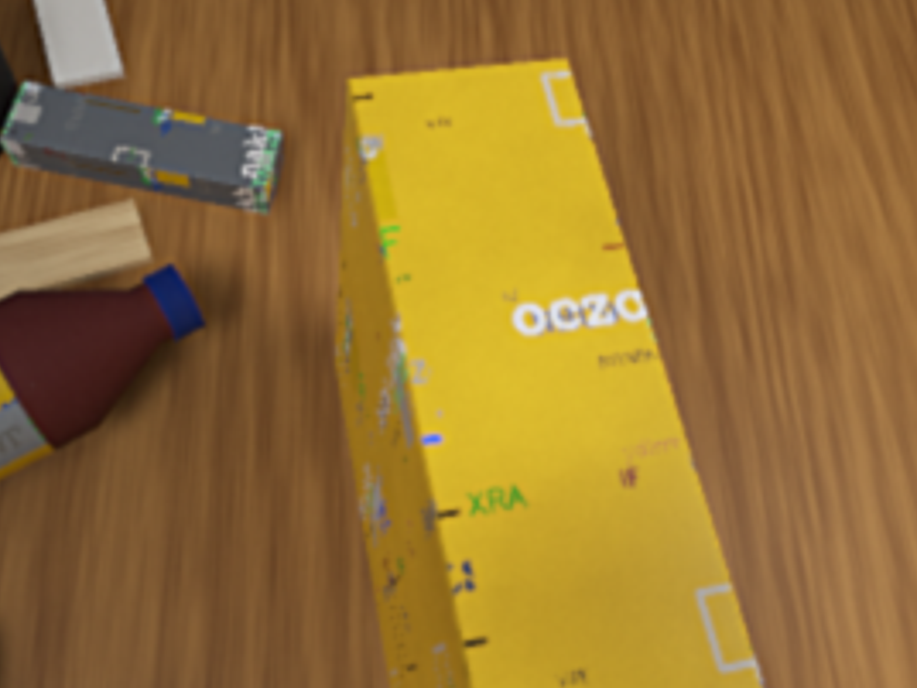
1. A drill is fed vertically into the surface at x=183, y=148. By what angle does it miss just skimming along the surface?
90°
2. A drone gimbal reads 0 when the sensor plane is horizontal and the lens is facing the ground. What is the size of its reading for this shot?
25°
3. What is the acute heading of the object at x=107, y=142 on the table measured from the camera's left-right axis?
8°
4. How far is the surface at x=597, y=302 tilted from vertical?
90°
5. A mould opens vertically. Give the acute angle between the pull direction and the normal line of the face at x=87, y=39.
0°
